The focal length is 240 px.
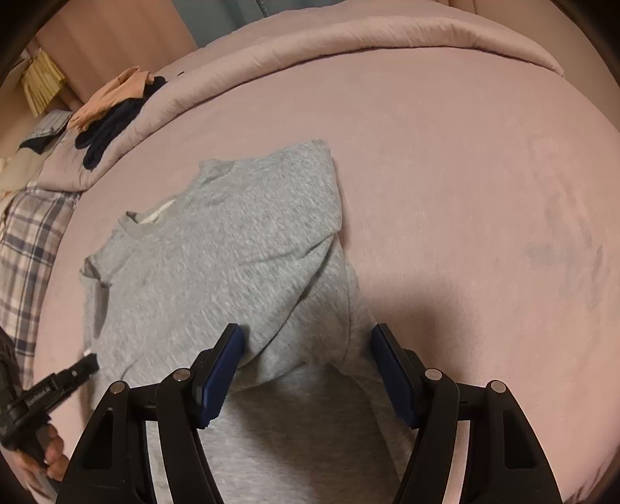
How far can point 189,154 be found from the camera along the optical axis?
0.30m

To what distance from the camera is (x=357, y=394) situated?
113mm

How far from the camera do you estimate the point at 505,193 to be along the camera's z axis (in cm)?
13.6

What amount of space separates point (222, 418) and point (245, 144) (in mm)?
280

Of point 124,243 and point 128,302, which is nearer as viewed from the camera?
point 128,302

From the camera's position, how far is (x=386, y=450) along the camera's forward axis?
0.09 meters

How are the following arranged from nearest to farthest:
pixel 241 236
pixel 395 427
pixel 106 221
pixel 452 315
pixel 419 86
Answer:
pixel 395 427
pixel 452 315
pixel 241 236
pixel 419 86
pixel 106 221

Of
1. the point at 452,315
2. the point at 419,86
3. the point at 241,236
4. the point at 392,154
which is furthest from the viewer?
the point at 419,86

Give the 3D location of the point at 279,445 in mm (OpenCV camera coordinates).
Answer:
(-17, 103, 108)

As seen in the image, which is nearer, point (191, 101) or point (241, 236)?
point (241, 236)

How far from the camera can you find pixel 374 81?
9.96 inches

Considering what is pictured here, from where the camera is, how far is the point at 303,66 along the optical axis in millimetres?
340

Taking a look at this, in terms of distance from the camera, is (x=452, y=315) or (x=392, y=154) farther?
(x=392, y=154)

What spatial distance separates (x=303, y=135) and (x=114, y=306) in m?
0.29

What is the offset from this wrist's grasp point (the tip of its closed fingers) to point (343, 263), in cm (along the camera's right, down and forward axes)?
(1.9, -3.8, 1.1)

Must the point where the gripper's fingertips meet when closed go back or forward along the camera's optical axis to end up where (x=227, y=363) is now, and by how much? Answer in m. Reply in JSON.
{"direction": "back", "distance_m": 0.038}

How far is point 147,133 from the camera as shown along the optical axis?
439mm

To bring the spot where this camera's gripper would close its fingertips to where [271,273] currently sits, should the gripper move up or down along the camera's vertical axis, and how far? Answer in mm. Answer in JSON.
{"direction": "up", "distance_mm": 32}

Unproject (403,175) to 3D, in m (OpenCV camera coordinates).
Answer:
(0.074, -0.071, 0.170)

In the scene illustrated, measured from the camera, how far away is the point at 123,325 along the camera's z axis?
0.605 ft

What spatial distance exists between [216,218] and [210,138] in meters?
0.21

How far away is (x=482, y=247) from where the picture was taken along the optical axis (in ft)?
0.42

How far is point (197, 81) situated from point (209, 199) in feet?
1.30

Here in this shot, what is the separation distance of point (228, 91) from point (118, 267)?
412 millimetres

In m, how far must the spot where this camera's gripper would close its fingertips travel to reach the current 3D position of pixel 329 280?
0.03

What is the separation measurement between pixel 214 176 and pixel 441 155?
21.9 centimetres

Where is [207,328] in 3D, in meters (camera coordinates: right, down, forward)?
(-0.063, 0.039, 0.136)
